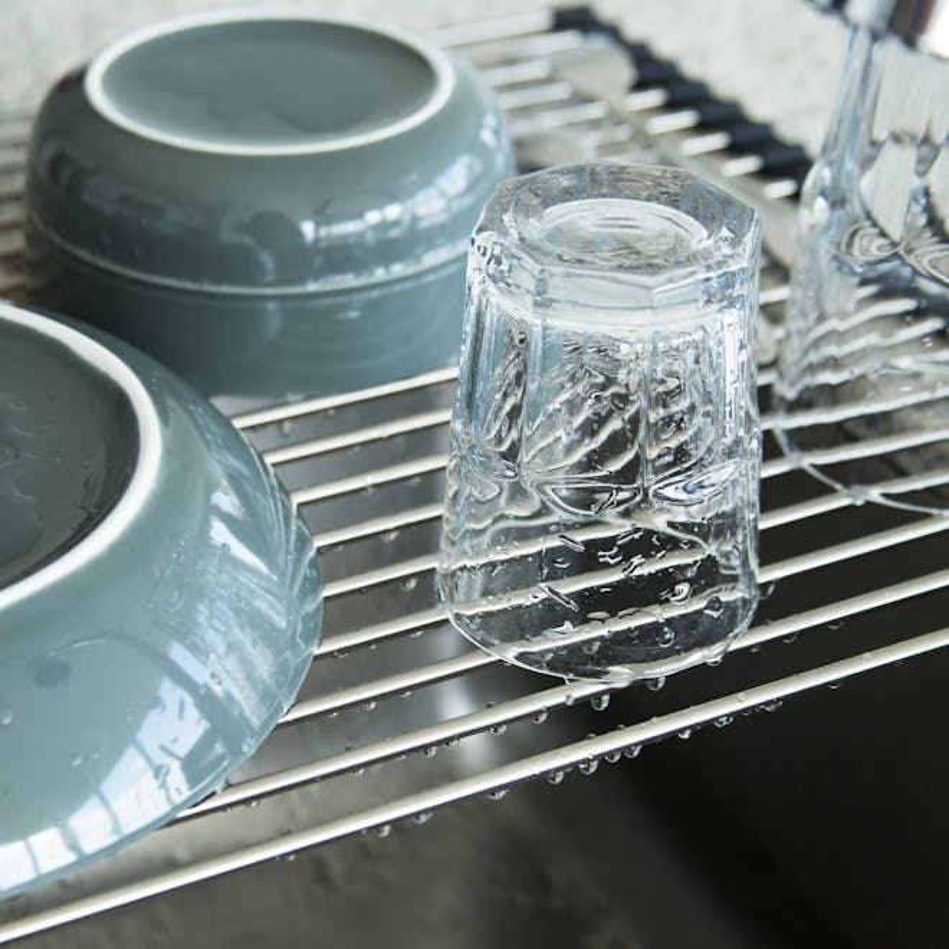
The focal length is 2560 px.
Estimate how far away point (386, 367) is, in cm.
66.8
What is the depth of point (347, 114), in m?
0.672
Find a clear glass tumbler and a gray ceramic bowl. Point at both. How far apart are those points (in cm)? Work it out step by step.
Clear glass tumbler: pixel (606, 427), depth: about 58.5 cm
Gray ceramic bowl: pixel (265, 197), depth: about 63.8 cm
Offset across the image: about 10.1 cm
Depth offset = 63.8 - 58.5 = 5.3 cm
Straight-line distance = sqrt(offset across the image^2 + depth offset^2) = sqrt(10.1^2 + 5.3^2) = 11.4 cm
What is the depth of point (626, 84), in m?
0.815
